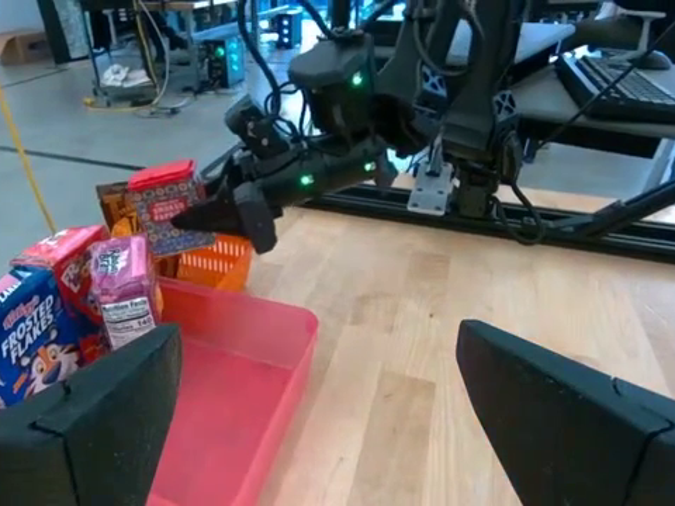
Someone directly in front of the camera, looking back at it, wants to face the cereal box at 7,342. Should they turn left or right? Right
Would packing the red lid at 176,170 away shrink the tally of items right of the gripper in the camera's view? No
